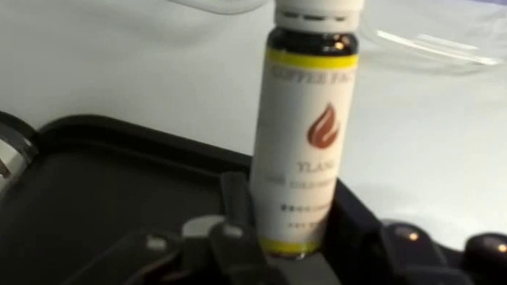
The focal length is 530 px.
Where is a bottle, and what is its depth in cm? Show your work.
Pixel: (310, 63)
Endpoints: (259, 105), (346, 117)
Size in the image = sqrt((346 - 259)^2 + (117 - 105)^2) = 88 px
Real size ≈ 2.4 cm
Depth = focal length * real size / size in the image = 530 * 2.4 / 88 = 14.5 cm
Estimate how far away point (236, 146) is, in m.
0.39
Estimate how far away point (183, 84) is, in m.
0.37
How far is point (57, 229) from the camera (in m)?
0.34
